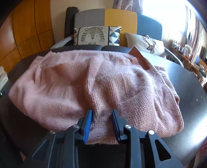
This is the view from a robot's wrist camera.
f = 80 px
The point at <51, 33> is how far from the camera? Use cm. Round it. It's roughly 88 cm from the lens.
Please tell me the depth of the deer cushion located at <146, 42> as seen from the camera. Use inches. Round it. Roughly 24 in from the viewpoint.
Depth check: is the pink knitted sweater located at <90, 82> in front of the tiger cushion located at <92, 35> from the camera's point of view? Yes
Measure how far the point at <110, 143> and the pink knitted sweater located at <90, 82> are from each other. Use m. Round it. About 0.10 m apart.
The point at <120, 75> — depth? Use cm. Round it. The camera is 15 cm from the point at <120, 75>.
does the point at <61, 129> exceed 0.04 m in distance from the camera Yes
